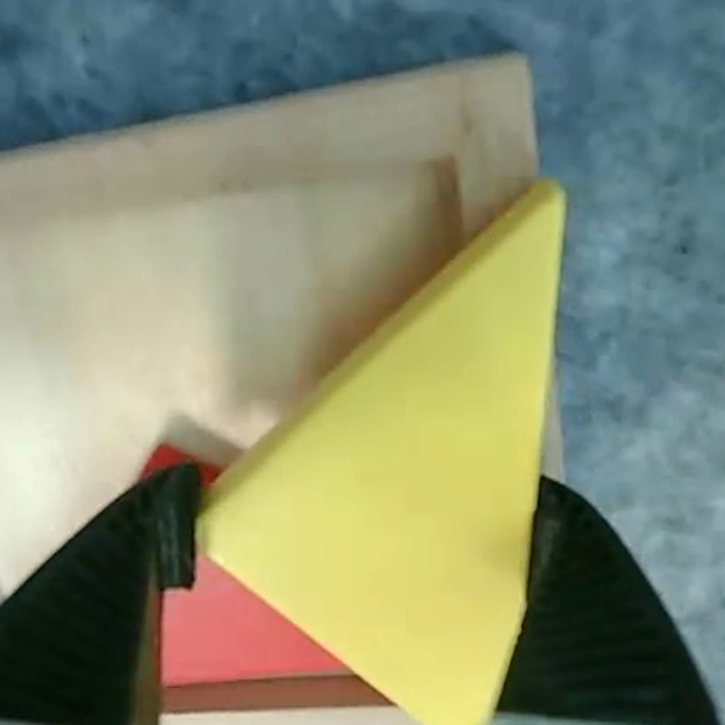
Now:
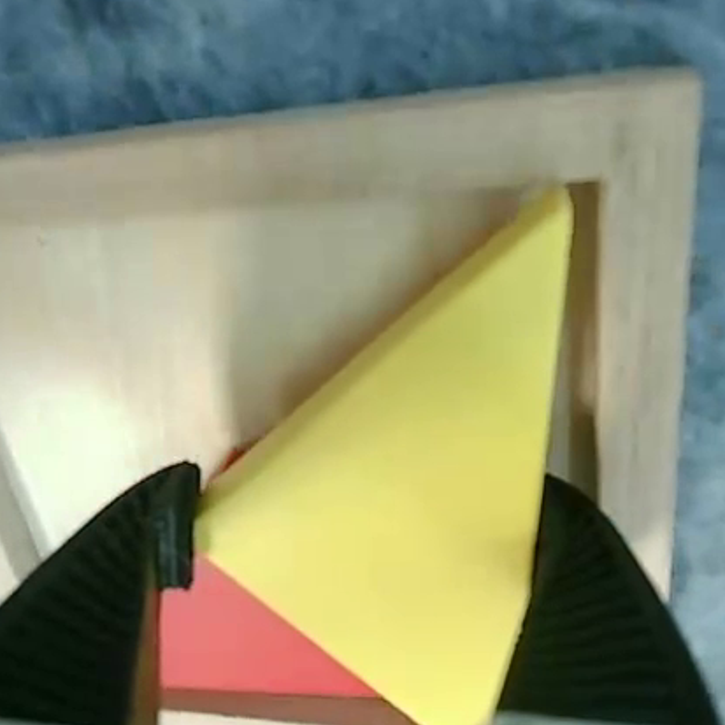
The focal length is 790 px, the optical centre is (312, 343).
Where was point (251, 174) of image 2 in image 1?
[141, 176]
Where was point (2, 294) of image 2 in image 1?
out of view
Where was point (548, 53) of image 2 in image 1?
[394, 46]
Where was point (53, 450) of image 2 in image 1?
out of view
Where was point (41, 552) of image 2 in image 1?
out of view
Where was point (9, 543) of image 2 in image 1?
out of view
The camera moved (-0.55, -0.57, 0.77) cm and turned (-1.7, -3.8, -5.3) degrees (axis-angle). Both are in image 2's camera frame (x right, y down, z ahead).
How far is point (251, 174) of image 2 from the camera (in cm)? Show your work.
In image 1: (141, 176)
Lens distortion: small
Corrected for the turn = (141, 176) rotated by (1.7, 3.8, 5.3) degrees = (211, 141)
Disparity in x = 211 - 251 = -40 px
Pixels from centre = 211 - 312 = -101 px
Depth = (focal length * move right - pixels from centre * move ahead) / disparity = (790 * (-0.55) - (-101) * 0.77) / (-40) = (-434.5 - (-77.77)) / (-40) = -356.73 / (-40) = 8.9 cm
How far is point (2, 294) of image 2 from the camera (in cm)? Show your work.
In image 1: out of view, so can't triangulate
Depth by eye ≈ 11.5 cm
